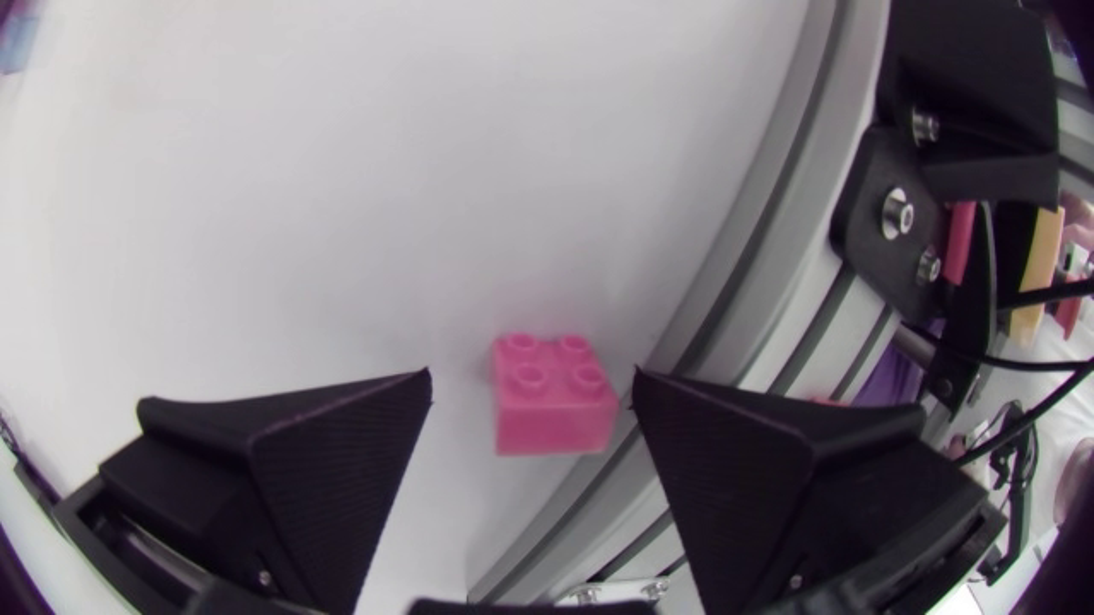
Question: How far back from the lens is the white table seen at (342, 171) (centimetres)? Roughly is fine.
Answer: about 9 cm

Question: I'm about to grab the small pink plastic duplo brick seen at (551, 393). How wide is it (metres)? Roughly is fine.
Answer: about 0.03 m

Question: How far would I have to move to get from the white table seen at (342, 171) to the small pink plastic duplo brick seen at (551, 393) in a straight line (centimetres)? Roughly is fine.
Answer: about 8 cm

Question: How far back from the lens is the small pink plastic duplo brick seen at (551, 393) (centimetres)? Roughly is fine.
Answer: about 10 cm

